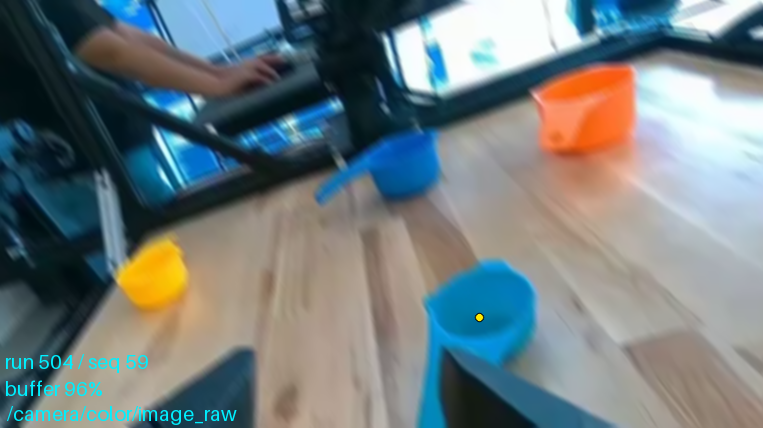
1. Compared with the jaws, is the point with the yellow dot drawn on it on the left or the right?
right
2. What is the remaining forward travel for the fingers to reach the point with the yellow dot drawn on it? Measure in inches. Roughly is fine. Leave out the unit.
8
